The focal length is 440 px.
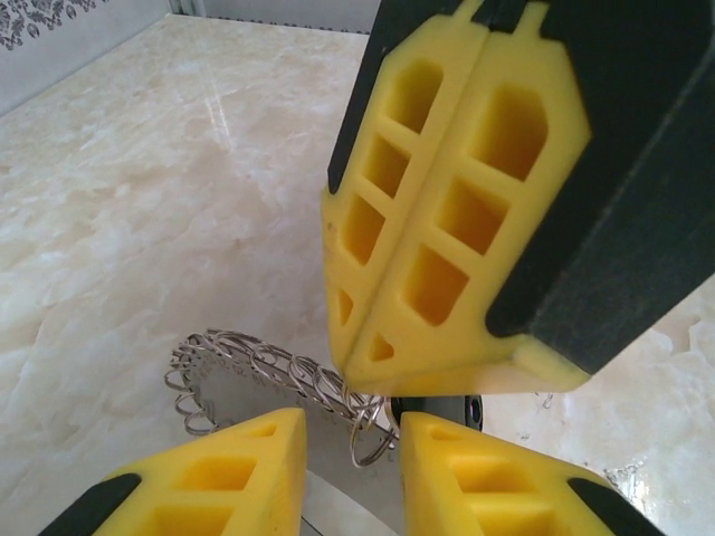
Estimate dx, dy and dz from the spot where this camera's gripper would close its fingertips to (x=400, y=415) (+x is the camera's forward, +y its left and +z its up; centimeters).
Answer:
(0.4, -1.0, 0.2)

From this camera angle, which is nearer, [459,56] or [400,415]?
[459,56]

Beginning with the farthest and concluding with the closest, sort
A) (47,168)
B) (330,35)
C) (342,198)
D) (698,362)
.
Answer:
(330,35)
(47,168)
(698,362)
(342,198)

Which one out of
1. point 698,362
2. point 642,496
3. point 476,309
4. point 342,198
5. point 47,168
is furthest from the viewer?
point 47,168

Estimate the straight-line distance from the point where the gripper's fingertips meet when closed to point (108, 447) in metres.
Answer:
0.195

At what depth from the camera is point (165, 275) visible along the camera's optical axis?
306 mm

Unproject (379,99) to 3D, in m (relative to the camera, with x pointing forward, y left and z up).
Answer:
(0.074, -0.005, 0.029)

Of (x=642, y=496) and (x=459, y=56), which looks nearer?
(x=459, y=56)

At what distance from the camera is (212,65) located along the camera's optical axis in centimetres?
52.1

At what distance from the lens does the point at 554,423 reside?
8.87 inches

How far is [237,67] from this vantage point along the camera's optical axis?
51.6 cm

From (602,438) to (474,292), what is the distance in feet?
0.698

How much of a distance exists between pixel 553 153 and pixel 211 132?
1.393ft

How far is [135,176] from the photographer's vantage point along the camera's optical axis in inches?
15.08

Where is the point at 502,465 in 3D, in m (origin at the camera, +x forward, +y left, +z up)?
(0.071, -0.025, -0.032)

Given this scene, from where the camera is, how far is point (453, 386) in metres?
0.070

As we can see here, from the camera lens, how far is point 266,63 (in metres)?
0.519

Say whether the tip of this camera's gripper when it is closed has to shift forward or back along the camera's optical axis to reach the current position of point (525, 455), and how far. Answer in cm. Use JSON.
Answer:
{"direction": "back", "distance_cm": 2.3}

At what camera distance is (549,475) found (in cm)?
6.5

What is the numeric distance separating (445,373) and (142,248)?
312mm

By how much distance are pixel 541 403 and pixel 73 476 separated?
24.5 cm

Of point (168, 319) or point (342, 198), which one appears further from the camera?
point (168, 319)

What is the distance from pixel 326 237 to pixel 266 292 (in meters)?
0.214

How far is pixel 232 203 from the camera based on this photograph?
353mm

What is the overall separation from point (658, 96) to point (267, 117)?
0.433 metres

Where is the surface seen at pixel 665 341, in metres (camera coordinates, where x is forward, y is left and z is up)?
(0.253, -0.184, -0.040)

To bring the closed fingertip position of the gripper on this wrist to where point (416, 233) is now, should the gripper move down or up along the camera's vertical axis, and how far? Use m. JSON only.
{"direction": "up", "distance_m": 0.040}
